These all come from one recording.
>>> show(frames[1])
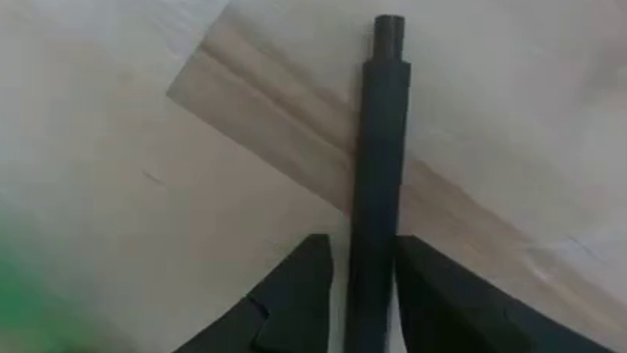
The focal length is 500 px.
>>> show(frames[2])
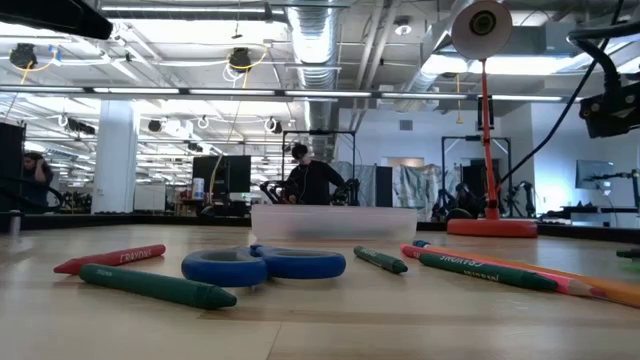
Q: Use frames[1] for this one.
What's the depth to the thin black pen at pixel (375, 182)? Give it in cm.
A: 10.5
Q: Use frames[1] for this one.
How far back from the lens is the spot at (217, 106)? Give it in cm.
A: 10.0
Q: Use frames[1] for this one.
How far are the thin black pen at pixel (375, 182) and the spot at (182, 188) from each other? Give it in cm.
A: 4.0
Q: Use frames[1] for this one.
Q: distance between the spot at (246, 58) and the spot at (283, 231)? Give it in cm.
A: 3.7
